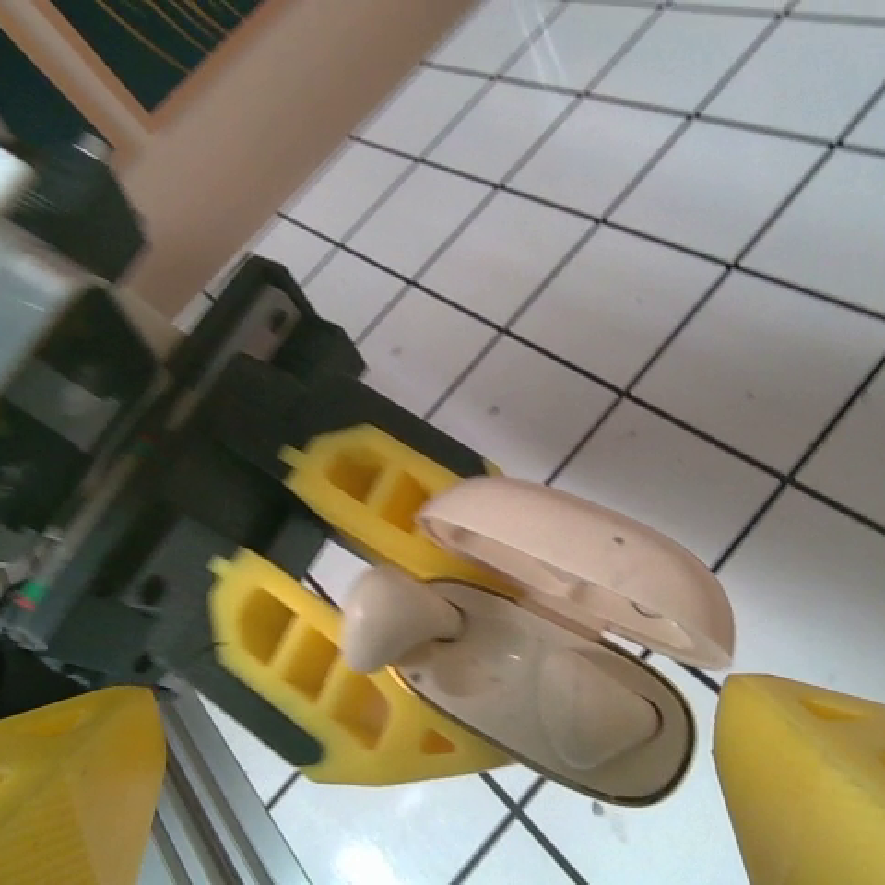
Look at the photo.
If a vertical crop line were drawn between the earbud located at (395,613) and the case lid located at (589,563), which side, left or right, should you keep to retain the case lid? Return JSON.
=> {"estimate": "right"}
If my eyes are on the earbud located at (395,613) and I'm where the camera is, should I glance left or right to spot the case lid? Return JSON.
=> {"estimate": "right"}
